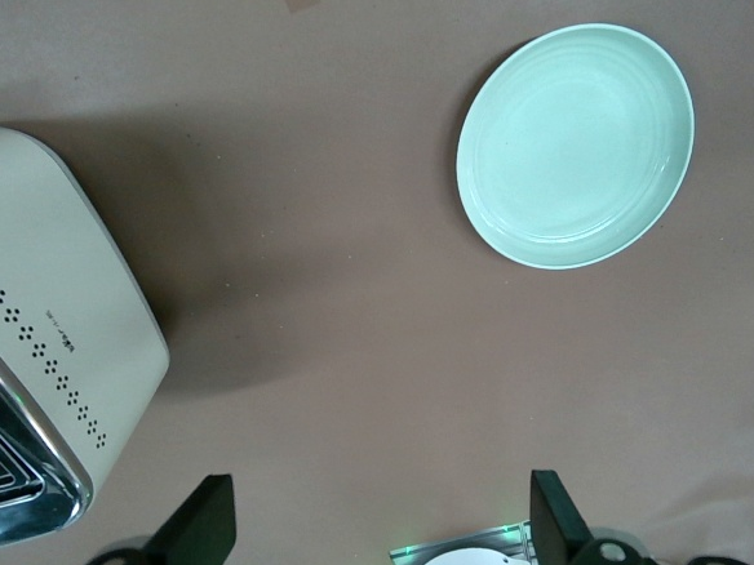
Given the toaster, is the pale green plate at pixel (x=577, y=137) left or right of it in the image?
right
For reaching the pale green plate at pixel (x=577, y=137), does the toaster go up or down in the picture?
up
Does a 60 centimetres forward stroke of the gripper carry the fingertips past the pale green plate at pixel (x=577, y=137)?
Yes
